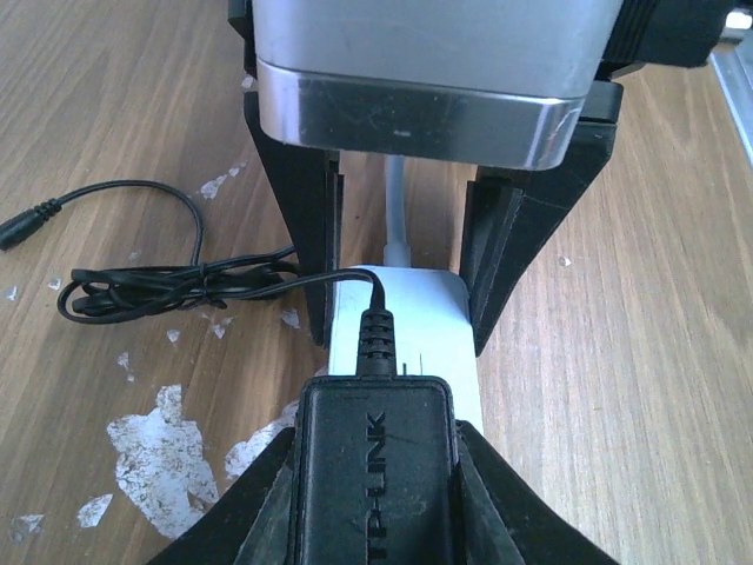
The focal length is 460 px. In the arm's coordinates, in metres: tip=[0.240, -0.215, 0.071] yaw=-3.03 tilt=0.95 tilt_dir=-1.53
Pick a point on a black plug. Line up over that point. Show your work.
Black plug: at (19, 230)
Going straight down, the gripper lands at: (378, 453)
Gap right in the image: about -0.131 m
Gap up in the image: about 0.088 m
Image right, in the arm's axes = (cos(yaw), sin(yaw)) = (cos(-3.03), sin(-3.03)) = (-0.994, -0.111)
Image up, in the arm's axes = (-sin(yaw), cos(yaw)) = (0.111, -0.994)
Move = gap right * image right + gap up * image up = -0.131 * (-0.994, -0.111) + 0.088 * (0.111, -0.994) = (0.140, -0.073) m
New position = tip + move = (0.240, -0.215) + (0.140, -0.073) = (0.380, -0.288) m
Length of the move = sqrt(0.140^2 + (-0.073)^2) = 0.158 m
Lined up to begin with (within 0.02 m)? 0.158 >= 0.02, so no
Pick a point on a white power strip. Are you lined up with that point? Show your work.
White power strip: at (427, 300)
Going straight down, the gripper lands at: (378, 453)
Gap right in the image: about 0.018 m
Gap up in the image: about 0.050 m
Image right, in the arm's axes = (cos(yaw), sin(yaw)) = (cos(-3.03), sin(-3.03)) = (-0.994, -0.111)
Image up, in the arm's axes = (-sin(yaw), cos(yaw)) = (0.111, -0.994)
Move = gap right * image right + gap up * image up = 0.018 * (-0.994, -0.111) + 0.050 * (0.111, -0.994) = (-0.012, -0.052) m
New position = tip + move = (0.240, -0.215) + (-0.012, -0.052) = (0.228, -0.267) m
Length of the move = sqrt((-0.012)^2 + (-0.052)^2) = 0.053 m
Lined up (within 0.02 m)? 0.053 >= 0.02, so no
